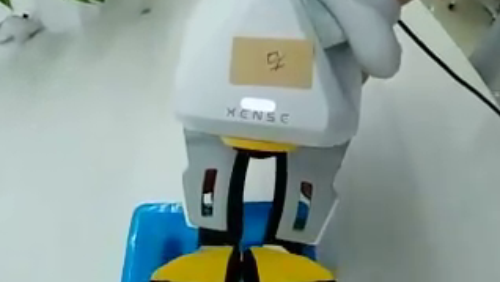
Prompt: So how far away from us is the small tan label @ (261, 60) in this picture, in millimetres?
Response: 101 mm

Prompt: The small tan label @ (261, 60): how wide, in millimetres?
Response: 15 mm

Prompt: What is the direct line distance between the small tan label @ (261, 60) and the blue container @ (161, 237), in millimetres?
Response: 186 mm

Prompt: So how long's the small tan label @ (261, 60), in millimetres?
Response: 25 mm

